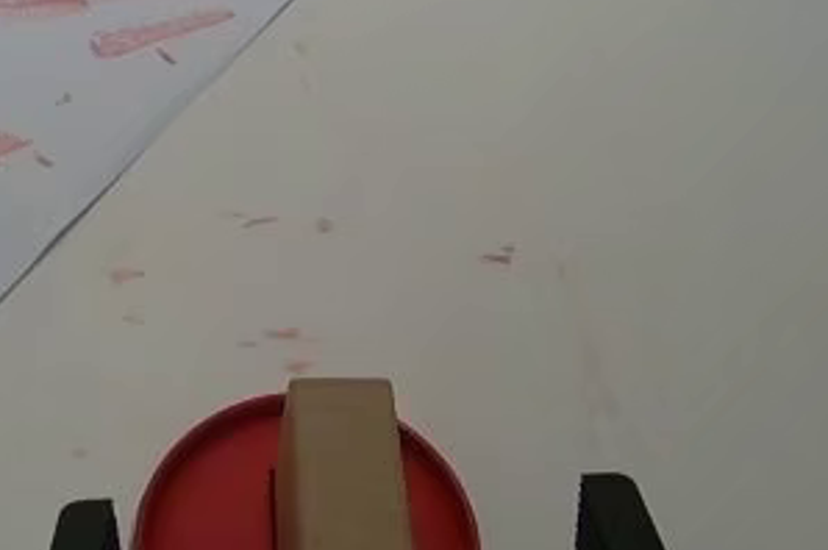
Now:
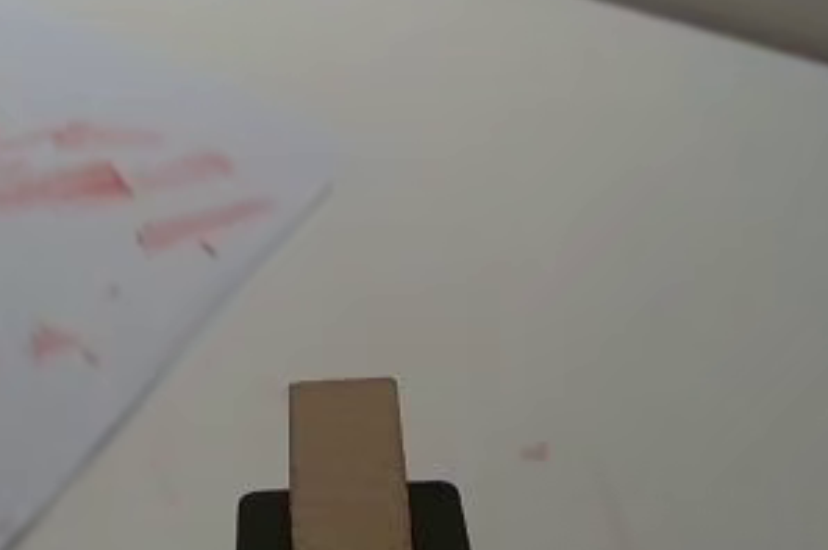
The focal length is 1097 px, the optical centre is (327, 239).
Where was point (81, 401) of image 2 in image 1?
[35, 202]
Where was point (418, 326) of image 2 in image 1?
[383, 133]
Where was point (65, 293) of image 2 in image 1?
[18, 99]
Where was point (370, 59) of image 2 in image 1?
out of view
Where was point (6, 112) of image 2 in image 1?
out of view
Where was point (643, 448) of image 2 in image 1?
[610, 251]
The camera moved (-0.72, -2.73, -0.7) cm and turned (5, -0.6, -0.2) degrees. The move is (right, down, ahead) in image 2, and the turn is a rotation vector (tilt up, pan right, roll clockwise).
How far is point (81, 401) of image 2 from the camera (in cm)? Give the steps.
Same point in image 1: (35, 202)
Lens distortion: small
Without the rotation = (35, 202) rotated by (-5, 0.6, 0.2) degrees = (47, 297)
Parallax in y = 297 - 401 = -104 px
Pixels from centre = 297 - 239 = 58 px
Depth = (focal length × move down - pixels from centre × move ahead) / parallax = (1097 × (-2.73) - 58 × (-0.7)) / (-104) = (-2994.81 - (-40.6)) / (-104) = -2954.21 / (-104) = 28.4 cm
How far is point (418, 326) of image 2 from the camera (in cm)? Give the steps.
Same point in image 1: (383, 133)
Lens distortion: small
Without the rotation = (383, 133) rotated by (-5, 0.6, 0.2) degrees = (394, 229)
Parallax in y = 229 - 326 = -97 px
Pixels from centre = 229 - 239 = -10 px
Depth = (focal length × move down - pixels from centre × move ahead) / parallax = (1097 × (-2.73) - (-10) × (-0.7)) / (-97) = (-2994.81 - 7) / (-97) = -3001.81 / (-97) = 30.9 cm
